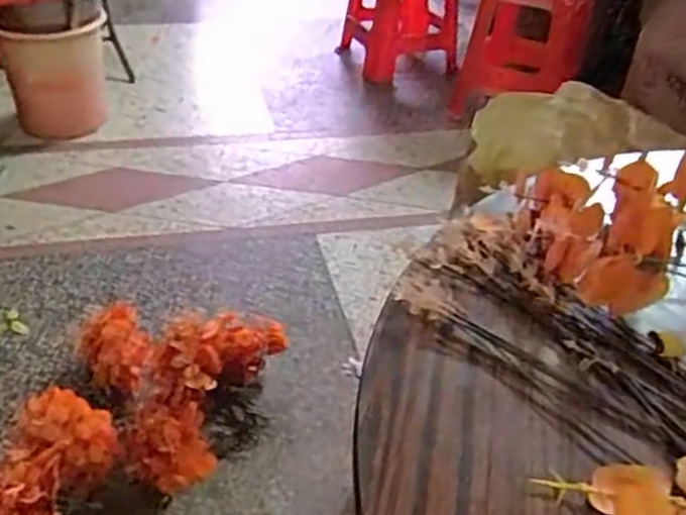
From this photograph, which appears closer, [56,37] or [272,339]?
[272,339]

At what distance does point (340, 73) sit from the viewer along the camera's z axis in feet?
8.66

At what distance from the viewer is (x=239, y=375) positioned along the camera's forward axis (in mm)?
1292

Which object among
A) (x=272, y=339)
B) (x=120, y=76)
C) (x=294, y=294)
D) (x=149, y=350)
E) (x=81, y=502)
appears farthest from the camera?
(x=120, y=76)

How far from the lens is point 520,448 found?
1.331ft

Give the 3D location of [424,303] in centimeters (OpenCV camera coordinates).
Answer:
(5.8, 3.3, 50.4)

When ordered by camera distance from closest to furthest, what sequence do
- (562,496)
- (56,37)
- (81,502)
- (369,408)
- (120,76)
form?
(562,496) < (369,408) < (81,502) < (56,37) < (120,76)

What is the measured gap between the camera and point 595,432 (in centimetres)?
42.3

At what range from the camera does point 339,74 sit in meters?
2.63

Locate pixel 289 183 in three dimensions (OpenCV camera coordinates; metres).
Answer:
(-0.158, -0.217, 2.052)

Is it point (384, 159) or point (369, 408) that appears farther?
point (384, 159)

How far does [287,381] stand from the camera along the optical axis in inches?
54.16

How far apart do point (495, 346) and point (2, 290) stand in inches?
54.61

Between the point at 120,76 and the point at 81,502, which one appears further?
the point at 120,76

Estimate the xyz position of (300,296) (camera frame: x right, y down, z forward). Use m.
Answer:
(-0.098, 0.089, 1.606)

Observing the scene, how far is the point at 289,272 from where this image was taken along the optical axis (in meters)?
1.67

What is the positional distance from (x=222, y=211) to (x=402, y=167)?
0.57 metres

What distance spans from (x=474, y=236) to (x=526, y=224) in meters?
0.04

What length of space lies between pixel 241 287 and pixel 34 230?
56.8cm

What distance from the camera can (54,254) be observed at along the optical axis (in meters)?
1.67

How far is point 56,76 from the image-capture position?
200.9 cm

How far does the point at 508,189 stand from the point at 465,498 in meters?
0.32

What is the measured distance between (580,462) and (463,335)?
0.12 m
